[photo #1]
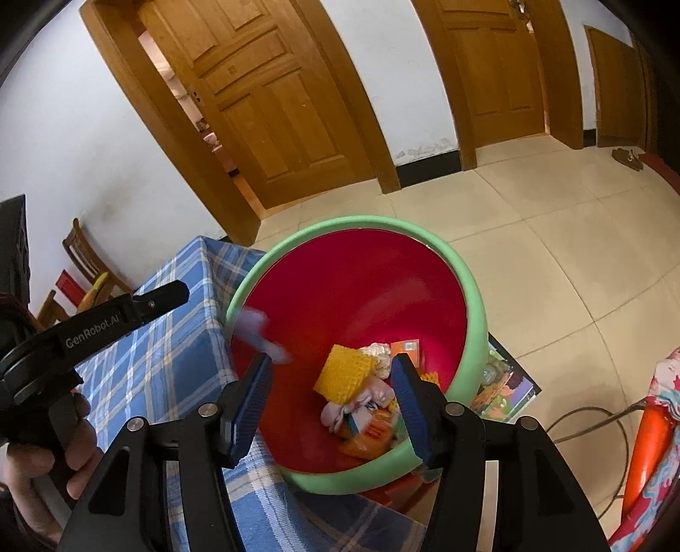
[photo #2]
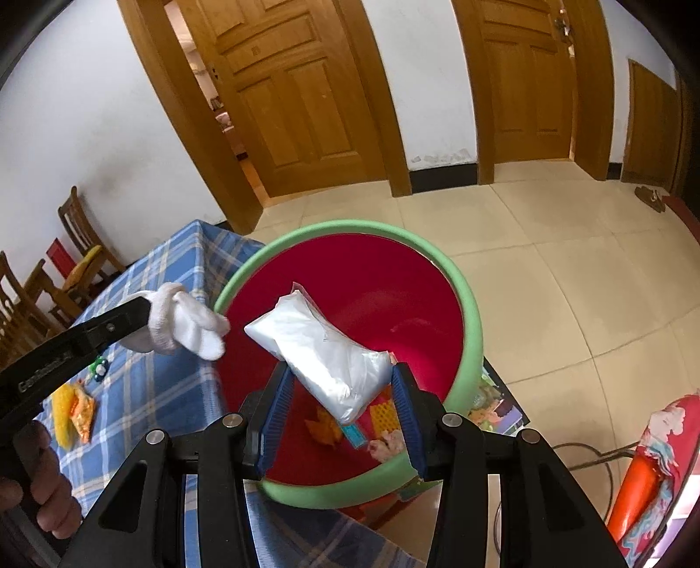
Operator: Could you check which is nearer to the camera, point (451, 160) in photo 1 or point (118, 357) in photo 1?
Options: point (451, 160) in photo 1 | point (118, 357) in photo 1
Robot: point (118, 357) in photo 1
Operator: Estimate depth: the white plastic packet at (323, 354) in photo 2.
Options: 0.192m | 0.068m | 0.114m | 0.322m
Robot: 0.114m
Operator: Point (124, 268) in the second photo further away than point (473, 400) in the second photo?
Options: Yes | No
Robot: Yes
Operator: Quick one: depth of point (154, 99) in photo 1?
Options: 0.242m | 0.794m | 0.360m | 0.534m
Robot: 0.794m
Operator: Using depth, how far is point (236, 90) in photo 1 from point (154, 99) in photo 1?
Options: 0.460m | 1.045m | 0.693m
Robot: 0.460m
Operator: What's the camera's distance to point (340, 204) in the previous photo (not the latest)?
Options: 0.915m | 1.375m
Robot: 1.375m
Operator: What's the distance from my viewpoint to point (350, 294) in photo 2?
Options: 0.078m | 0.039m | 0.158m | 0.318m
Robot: 0.318m
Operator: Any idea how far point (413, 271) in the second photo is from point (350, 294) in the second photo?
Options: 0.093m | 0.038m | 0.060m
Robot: 0.093m
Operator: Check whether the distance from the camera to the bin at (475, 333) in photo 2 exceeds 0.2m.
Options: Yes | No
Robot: No
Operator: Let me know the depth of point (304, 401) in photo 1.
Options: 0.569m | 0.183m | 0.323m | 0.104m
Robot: 0.323m
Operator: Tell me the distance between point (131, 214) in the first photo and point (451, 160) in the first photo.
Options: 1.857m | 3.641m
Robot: 1.857m
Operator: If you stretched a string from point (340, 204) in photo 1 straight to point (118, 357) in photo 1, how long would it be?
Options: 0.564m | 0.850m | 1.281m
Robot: 1.281m
